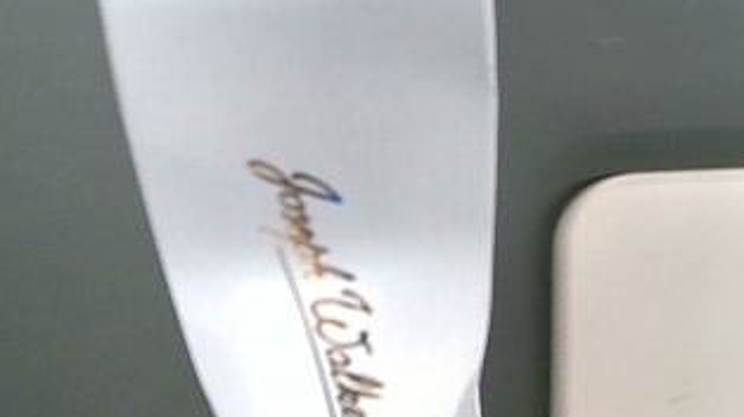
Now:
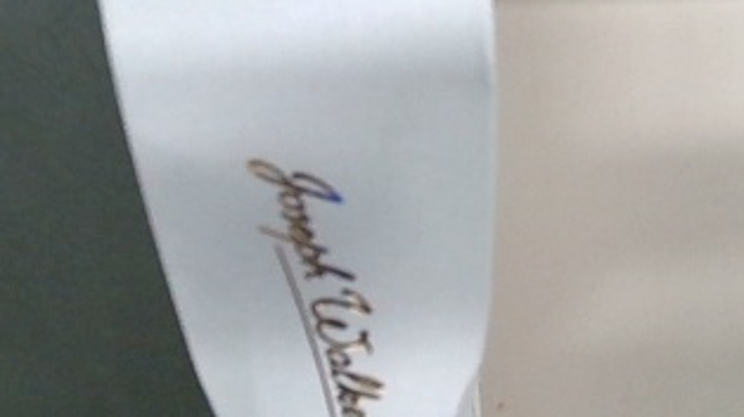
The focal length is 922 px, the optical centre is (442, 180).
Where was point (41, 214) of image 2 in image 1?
[504, 276]
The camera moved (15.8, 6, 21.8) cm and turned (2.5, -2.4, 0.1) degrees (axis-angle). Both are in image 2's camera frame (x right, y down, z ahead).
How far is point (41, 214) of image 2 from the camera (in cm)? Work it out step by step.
In image 1: (504, 276)
Lens distortion: small
Corrected for the turn = (504, 276) rotated by (-2.5, 2.4, -0.1) degrees = (544, 317)
Shift in x = 544 - 41 = 503 px
Pixels from centre = 544 - 442 = 102 px
Depth = (focal length · move right - pixels from centre · move ahead) / shift = (922 · 15.8 - 102 · 21.8) / 503 = (14567.6 - 2223.6) / 503 = 12344 / 503 = 24.5 cm
